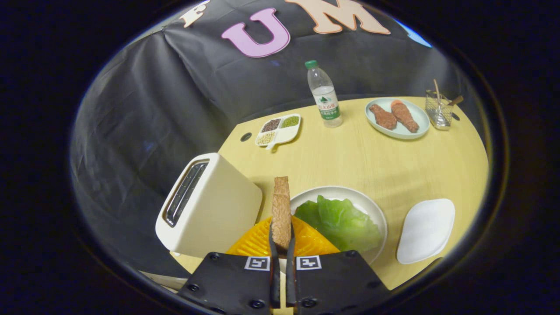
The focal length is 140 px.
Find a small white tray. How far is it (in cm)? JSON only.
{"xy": [285, 134], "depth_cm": 44.2}
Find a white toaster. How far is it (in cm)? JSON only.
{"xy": [208, 212], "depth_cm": 18.4}
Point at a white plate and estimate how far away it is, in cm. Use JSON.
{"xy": [399, 132], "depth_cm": 27.7}
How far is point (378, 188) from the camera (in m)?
0.225
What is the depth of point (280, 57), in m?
0.426
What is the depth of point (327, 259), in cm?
6.2
